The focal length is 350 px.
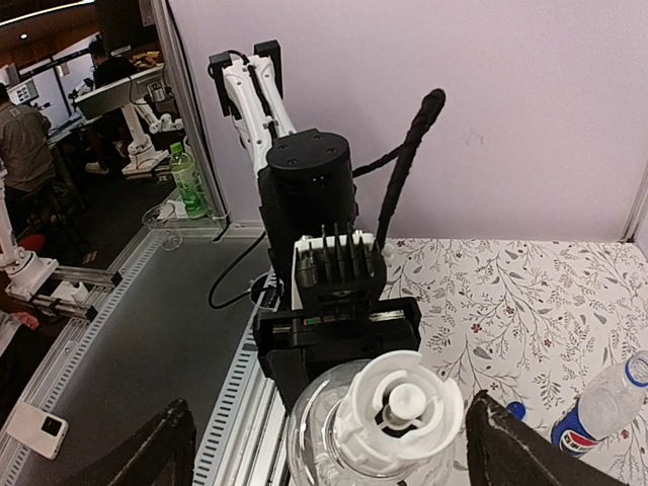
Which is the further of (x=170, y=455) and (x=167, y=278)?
(x=167, y=278)

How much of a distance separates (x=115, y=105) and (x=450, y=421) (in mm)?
1014

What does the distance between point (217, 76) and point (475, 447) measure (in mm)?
440

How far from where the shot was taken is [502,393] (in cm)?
41.6

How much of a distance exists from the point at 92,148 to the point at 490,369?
146.27 inches

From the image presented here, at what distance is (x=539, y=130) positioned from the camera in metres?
0.56

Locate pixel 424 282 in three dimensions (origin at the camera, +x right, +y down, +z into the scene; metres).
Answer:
(0.181, 0.076, 0.609)

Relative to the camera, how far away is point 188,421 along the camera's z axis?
9.0 cm

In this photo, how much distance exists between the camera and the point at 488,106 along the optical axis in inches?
22.11

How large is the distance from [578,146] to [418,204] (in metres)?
0.38

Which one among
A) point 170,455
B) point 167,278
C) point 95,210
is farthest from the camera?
point 95,210

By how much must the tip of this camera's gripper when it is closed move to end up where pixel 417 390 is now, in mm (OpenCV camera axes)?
(21, -16, -16)

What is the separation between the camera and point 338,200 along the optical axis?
8.80 inches

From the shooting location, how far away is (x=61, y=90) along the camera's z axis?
2.50 m

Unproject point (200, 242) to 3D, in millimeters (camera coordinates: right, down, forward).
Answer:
(-300, 3, 799)

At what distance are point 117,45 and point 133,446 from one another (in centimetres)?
85.0

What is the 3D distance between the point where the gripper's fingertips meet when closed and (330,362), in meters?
0.09

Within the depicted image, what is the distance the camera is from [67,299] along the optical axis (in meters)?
0.67

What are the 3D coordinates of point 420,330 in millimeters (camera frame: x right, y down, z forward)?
(154, 144, 529)

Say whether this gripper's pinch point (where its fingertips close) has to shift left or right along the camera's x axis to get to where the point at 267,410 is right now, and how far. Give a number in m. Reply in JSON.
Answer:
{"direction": "left", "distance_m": 0.083}

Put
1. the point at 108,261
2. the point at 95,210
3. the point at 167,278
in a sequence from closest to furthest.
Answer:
the point at 167,278 < the point at 108,261 < the point at 95,210

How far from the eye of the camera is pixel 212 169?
74.4 cm

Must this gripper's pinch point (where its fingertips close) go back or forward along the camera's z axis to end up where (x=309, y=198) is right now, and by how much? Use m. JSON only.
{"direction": "forward", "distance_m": 0.123}

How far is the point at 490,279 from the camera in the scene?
0.59m

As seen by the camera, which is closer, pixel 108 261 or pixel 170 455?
pixel 170 455

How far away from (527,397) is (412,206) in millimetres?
454

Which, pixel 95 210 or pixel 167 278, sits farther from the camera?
pixel 95 210
